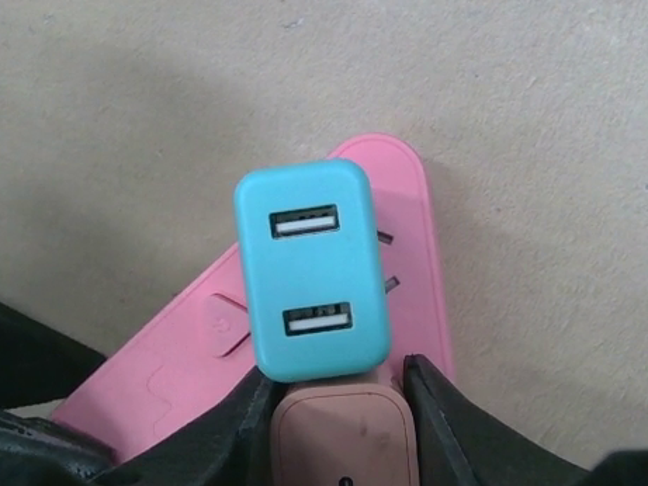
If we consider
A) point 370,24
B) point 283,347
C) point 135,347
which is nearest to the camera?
point 283,347

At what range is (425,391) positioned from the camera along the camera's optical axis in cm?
11.4

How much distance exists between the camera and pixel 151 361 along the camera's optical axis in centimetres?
16.0

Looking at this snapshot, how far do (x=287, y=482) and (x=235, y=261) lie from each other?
63 millimetres

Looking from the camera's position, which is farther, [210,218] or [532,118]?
[210,218]

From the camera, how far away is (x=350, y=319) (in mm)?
109

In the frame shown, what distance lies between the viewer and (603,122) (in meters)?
0.17

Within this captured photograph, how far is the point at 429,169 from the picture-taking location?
182 millimetres

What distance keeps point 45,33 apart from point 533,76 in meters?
0.17

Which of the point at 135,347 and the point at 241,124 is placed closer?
the point at 135,347

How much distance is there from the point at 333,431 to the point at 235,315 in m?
0.05

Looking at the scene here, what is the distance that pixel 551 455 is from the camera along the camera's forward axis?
0.265ft

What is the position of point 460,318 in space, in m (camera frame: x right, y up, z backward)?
(0.041, -0.022, -0.180)

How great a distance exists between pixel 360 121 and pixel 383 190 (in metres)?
0.04

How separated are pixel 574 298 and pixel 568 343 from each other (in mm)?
13

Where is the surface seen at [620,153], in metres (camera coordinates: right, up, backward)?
(0.083, 0.025, -0.168)

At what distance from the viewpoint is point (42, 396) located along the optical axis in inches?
7.22

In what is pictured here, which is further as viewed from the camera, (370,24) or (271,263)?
(370,24)

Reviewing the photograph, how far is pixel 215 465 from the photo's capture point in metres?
0.08

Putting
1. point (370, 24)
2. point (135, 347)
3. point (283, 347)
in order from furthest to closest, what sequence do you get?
point (370, 24) > point (135, 347) > point (283, 347)

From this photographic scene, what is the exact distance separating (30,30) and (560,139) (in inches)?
7.22

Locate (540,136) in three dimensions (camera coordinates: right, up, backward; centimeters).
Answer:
(6.2, 3.1, -17.4)

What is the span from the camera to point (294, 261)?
0.361 feet
